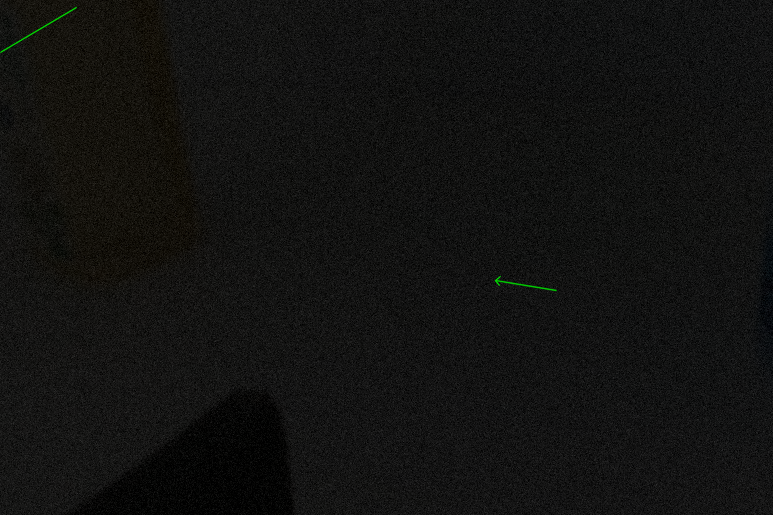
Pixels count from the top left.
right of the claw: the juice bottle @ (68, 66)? no
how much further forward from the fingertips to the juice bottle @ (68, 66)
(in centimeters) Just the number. 29.6
